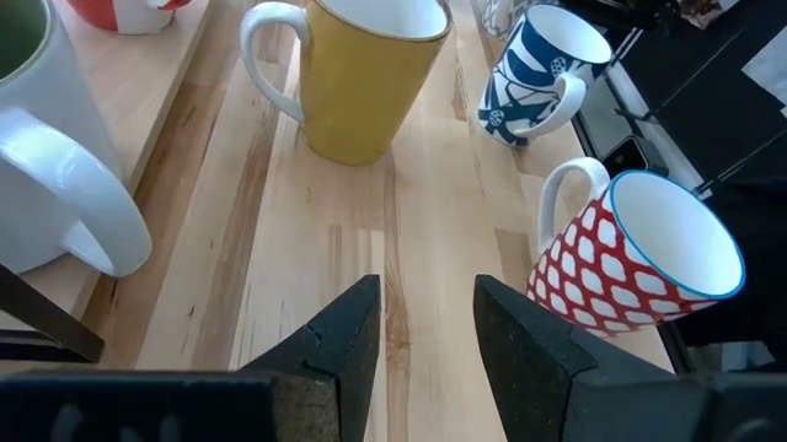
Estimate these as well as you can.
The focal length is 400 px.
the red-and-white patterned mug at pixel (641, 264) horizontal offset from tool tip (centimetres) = 11.5 right
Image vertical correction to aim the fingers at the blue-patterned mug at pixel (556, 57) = up
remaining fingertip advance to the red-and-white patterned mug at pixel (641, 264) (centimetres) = 8.7
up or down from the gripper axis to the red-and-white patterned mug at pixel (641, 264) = down
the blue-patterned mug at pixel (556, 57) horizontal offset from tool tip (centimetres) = 11.4 right
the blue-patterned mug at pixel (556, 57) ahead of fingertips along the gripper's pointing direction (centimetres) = 23.9
